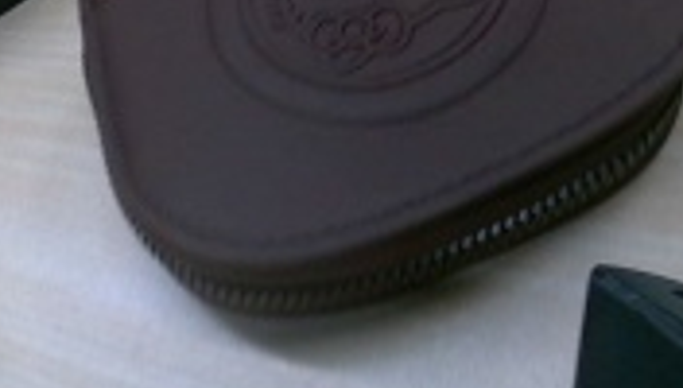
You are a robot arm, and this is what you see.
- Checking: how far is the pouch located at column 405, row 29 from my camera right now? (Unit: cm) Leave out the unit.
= 15.1
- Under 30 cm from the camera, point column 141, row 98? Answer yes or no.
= yes
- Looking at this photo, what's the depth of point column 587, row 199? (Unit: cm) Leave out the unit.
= 15.1
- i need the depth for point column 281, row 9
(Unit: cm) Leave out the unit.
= 15.8
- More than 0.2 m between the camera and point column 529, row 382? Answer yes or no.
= no
